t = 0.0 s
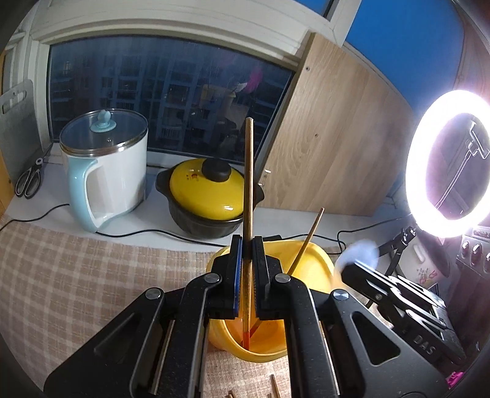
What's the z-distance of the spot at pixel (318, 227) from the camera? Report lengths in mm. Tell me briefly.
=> Around 474 millimetres.
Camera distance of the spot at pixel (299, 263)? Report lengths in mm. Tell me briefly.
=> Roughly 218 millimetres.
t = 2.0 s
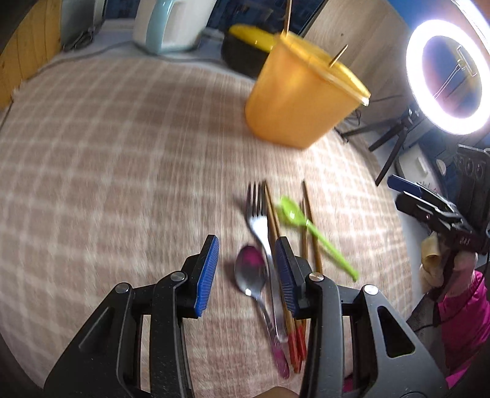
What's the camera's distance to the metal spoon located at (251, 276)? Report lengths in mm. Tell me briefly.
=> About 164 millimetres.
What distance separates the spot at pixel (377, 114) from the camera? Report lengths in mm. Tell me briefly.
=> Somewhere near 548 millimetres.
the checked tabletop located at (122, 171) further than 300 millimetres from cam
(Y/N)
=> N
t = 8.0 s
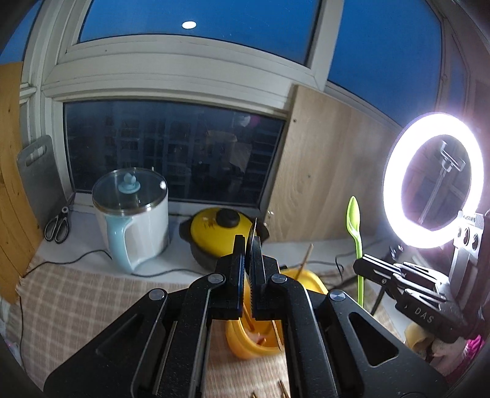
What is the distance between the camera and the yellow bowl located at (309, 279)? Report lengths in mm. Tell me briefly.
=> Looks like 262 millimetres.
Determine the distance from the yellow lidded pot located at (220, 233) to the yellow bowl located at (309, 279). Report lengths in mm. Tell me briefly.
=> Roughly 188 millimetres.
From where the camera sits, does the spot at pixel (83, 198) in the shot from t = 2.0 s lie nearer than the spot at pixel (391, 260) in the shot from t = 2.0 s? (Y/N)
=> Y
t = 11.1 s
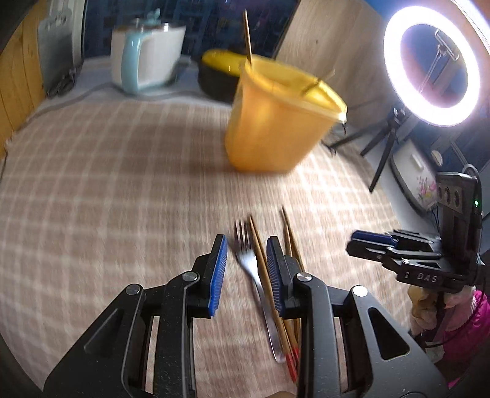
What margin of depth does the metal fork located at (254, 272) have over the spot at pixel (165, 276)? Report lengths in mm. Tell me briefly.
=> It's 33 millimetres farther away.
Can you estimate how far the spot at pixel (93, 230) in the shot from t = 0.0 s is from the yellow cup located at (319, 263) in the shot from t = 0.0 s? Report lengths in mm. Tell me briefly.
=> ~332 millimetres
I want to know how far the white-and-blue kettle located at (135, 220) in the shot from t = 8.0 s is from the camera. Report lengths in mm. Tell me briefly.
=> Estimated at 283 millimetres.
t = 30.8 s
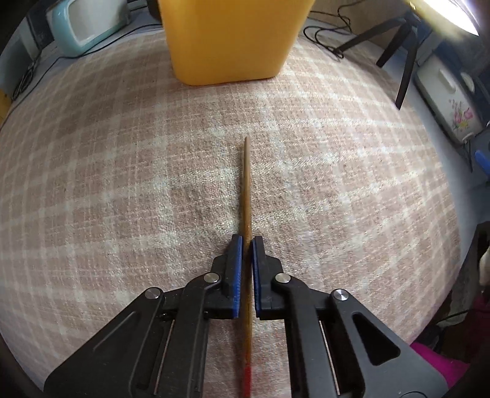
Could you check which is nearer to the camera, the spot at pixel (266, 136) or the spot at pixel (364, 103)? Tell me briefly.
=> The closer one is the spot at pixel (266, 136).
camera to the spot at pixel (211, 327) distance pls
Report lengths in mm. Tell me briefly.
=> It's about 106 millimetres away.
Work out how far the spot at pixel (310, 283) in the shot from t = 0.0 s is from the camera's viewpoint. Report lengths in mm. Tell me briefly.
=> That's 206 millimetres.
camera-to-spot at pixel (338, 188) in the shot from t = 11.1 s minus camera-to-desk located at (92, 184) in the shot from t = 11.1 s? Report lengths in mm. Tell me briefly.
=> About 154 millimetres.
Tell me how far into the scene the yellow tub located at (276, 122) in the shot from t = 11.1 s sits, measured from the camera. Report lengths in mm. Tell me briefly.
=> It's 197 millimetres away.
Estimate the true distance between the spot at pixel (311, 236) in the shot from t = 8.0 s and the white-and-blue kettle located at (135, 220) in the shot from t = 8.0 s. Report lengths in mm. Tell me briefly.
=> Just about 482 millimetres.
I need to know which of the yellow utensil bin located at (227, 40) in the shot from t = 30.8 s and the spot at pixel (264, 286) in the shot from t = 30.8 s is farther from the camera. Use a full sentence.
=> The yellow utensil bin located at (227, 40) in the shot from t = 30.8 s is further away.
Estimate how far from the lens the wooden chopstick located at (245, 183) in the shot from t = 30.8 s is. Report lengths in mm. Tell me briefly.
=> Close to 139 millimetres.
